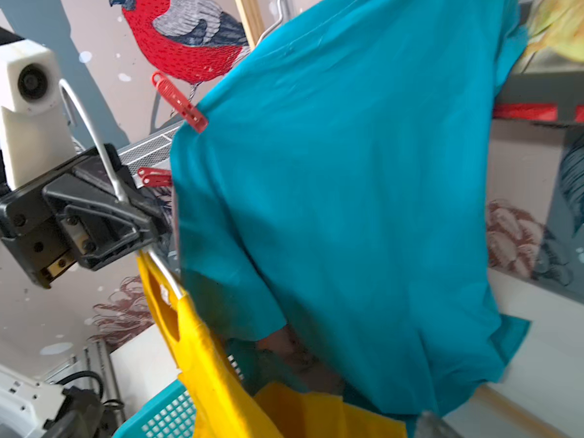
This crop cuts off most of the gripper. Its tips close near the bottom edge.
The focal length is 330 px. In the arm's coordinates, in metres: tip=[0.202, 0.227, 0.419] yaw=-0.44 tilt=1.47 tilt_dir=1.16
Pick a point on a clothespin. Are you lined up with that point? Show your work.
Clothespin: at (180, 105)
Where the gripper would land if lowered vertically: below the picture
Error right in the picture ≈ -0.043 m
Error up in the picture ≈ 0.228 m
Picture right, in the arm's axes = (cos(yaw), sin(yaw)) = (cos(-0.44), sin(-0.44)) = (0.905, -0.426)
Picture up, in the arm's axes = (-sin(yaw), cos(yaw)) = (0.426, 0.905)
Move = error right × picture right + error up × picture up = -0.043 × (0.905, -0.426) + 0.228 × (0.426, 0.905) = (0.058, 0.225) m
Target = tip + move = (0.202, 0.227) + (0.058, 0.225) = (0.260, 0.452) m
Length of the move = √(0.058² + 0.225²) = 0.232 m
Lined up (within 0.02 m)? 0.232 ≥ 0.02, so no
